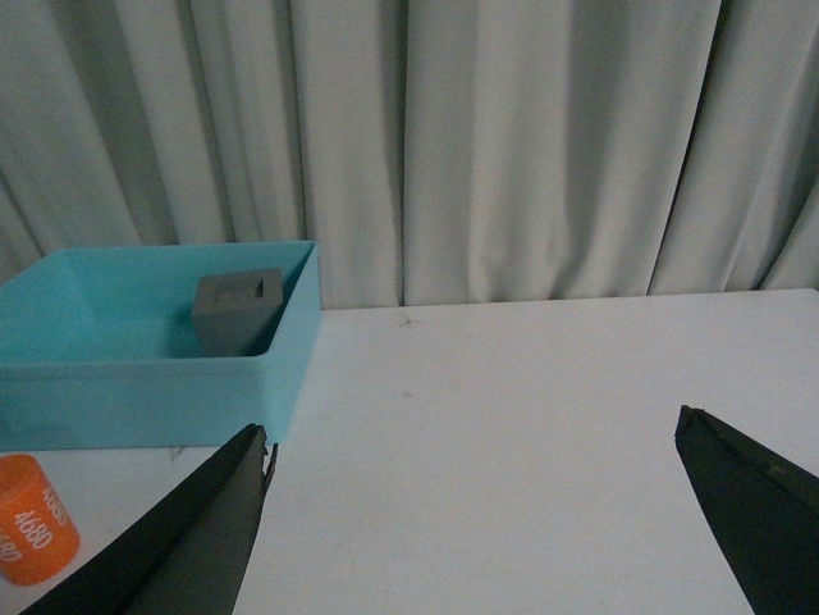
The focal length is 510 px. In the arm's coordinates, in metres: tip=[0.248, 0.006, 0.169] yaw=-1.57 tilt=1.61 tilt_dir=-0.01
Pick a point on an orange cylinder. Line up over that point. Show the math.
Orange cylinder: pixel (39, 532)
Spot straight below the gripper: below the image
Gap right in the image ≈ -0.265 m
Gap up in the image ≈ 0.155 m
Image right, in the arm's axes = (cos(yaw), sin(yaw)) = (cos(-1.57), sin(-1.57)) = (0.001, -1.000)
Image up, in the arm's axes = (-sin(yaw), cos(yaw)) = (1.000, 0.001)
Move = gap right × image right + gap up × image up = -0.265 × (0.001, -1.000) + 0.155 × (1.000, 0.001) = (0.155, 0.265) m
New position = tip + move = (0.248, 0.006) + (0.155, 0.265) = (0.403, 0.271) m
Distance to move = √(0.155² + 0.265²) = 0.307 m
Lined up before moving (within 0.02 m)? 0.307 ≥ 0.02, so no
